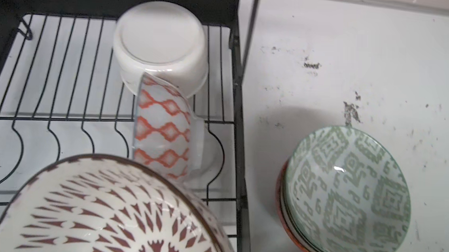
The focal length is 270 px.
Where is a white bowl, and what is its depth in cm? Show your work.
Pixel: (158, 38)
Edge pixels: (112, 46), (207, 50)
Apparent span = √((207 − 112)² + (50 − 46)²) = 95 px
True span ≈ 9.9 cm
Distance from the camera = focal length × true span / apparent span = 270 × 9.9 / 95 = 28.1 cm
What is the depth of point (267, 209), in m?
0.313
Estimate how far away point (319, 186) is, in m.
0.285
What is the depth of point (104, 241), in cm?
13.7
